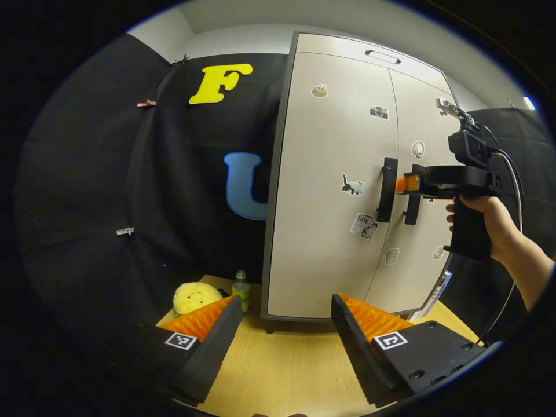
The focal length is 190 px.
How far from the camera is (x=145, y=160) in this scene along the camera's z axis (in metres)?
0.679

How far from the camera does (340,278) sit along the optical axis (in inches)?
15.30

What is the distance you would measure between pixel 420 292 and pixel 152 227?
3.629ft

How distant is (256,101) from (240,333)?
1.007 meters

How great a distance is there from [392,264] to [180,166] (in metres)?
0.870

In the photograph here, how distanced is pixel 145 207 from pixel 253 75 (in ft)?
2.849

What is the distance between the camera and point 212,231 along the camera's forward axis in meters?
0.785

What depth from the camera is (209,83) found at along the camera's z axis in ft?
2.148

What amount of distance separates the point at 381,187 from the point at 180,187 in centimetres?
75.7

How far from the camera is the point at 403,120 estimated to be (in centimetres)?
31.3

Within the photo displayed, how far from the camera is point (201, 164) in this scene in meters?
0.731

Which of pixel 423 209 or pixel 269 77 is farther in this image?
pixel 269 77

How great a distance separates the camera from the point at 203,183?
74.6 centimetres

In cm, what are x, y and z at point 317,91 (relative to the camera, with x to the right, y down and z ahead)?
(8.4, -29.4, 32.5)

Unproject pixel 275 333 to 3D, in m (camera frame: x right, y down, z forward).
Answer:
(-0.014, 0.463, 0.475)

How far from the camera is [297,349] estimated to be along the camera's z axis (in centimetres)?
40.6

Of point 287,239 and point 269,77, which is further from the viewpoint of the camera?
point 269,77

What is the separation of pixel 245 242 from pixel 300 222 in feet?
1.537

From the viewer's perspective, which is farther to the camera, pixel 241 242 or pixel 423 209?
pixel 241 242

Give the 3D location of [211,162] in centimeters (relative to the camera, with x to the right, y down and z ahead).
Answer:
(-28.2, -22.1, 72.8)

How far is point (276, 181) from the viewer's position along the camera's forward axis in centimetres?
36.4
